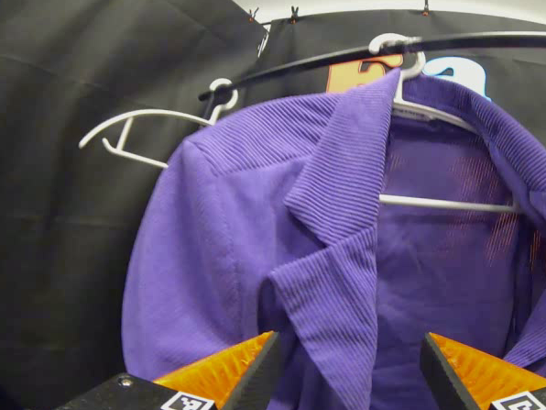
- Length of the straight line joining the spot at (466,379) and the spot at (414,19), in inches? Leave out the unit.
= 45.9
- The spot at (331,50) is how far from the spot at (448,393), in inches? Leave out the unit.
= 45.0
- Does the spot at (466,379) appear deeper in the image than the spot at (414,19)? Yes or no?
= No.
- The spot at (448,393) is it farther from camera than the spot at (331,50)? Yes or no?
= No.
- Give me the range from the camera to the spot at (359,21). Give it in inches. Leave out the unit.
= 35.4
